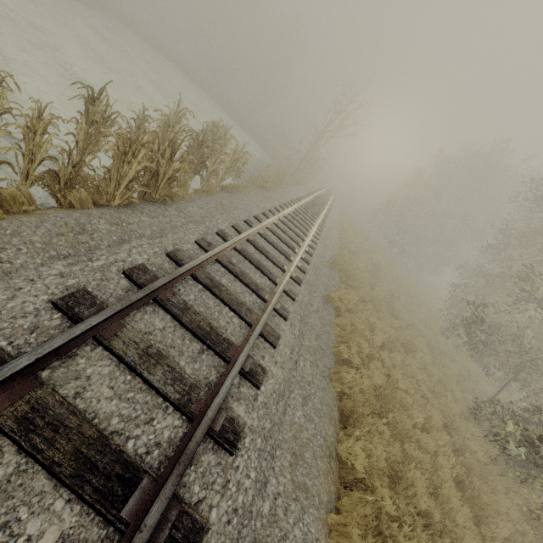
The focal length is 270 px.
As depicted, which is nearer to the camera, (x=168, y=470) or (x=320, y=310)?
(x=168, y=470)

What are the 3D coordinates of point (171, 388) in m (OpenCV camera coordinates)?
(-1.09, 1.27, 2.96)

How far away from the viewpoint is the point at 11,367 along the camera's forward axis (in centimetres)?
207

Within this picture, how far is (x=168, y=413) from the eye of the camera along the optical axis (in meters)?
2.80

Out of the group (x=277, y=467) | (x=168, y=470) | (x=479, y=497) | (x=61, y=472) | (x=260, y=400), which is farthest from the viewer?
(x=479, y=497)

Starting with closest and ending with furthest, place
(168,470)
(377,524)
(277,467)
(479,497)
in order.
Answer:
(168,470)
(277,467)
(377,524)
(479,497)

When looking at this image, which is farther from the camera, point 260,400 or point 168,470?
point 260,400

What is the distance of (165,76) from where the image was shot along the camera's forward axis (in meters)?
24.9

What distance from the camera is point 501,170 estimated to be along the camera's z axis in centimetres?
2656

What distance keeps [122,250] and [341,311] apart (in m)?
6.51

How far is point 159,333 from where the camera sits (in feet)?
11.3

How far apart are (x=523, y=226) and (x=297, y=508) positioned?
63.1ft

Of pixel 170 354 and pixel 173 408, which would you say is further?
pixel 170 354

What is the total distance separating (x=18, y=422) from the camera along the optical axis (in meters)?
2.01

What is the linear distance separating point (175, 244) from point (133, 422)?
10.6ft

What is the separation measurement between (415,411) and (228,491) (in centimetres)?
633

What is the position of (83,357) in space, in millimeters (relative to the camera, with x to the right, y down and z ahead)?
(-1847, 846, 2668)

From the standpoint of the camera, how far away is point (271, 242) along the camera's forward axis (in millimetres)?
8398

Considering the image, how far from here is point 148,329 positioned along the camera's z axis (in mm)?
3375

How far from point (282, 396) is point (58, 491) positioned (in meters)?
2.80

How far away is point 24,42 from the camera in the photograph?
979cm

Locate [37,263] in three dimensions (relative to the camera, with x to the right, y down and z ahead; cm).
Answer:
(-279, -10, 324)
